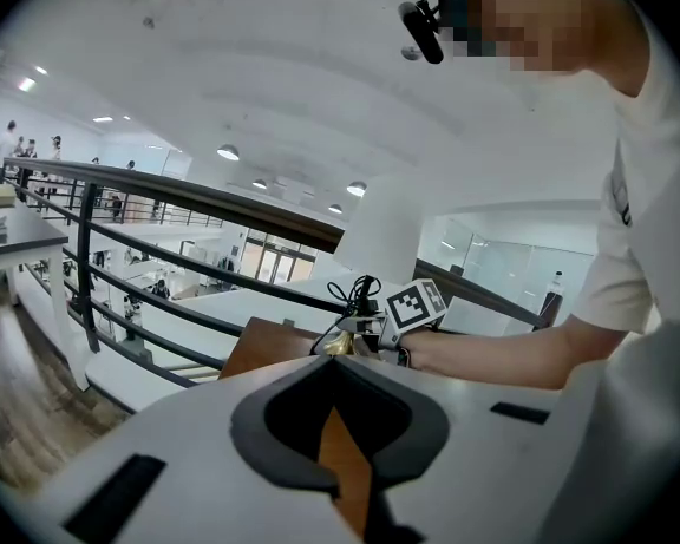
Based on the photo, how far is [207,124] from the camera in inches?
118.46

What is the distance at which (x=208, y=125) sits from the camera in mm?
3072

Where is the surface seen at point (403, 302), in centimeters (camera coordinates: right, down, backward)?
(9.5, 4.6, -26.0)

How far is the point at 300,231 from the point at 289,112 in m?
4.235

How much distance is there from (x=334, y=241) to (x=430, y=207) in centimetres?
319.5

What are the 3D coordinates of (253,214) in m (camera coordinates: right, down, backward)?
(-0.228, -0.154, -0.427)

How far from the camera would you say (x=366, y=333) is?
0.309 meters

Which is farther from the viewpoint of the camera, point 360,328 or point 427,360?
point 360,328

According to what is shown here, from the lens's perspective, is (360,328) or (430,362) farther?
(360,328)

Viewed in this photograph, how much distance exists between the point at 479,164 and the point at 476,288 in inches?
102.01

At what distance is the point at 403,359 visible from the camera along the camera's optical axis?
0.895 feet

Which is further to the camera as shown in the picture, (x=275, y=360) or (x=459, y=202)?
(x=459, y=202)

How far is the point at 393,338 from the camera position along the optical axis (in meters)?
0.266

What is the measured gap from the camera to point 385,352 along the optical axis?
28.0 cm

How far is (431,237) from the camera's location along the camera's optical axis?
331.0 centimetres

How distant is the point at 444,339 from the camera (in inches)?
10.10

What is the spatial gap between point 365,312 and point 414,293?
0.425ft

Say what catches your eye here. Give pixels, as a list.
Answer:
- railing (130, 181)
